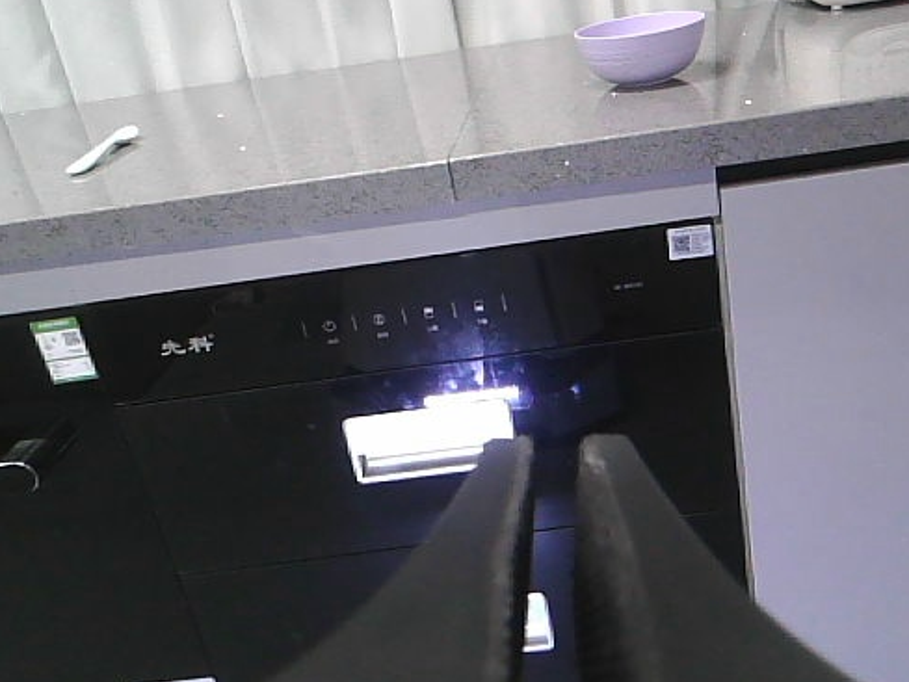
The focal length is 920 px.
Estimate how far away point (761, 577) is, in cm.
96.4
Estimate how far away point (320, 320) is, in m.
0.857
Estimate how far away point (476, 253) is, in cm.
82.9
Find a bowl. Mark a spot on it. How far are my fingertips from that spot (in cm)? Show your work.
Where the fingertips would meet: at (557, 503), depth ≈ 12.0 cm
Bowl: at (636, 51), depth ≈ 88.3 cm
Forward = object depth − fingertip depth = 88.3 − 12.0 = 76.3 cm
Right of the fingertips ≈ 7.6 cm
Down from the fingertips ≈ -24.4 cm
Straight-line distance = √(forward² + right² + down²) = √(76.3² + 7.6² + (-24.4)²) = 80.5 cm
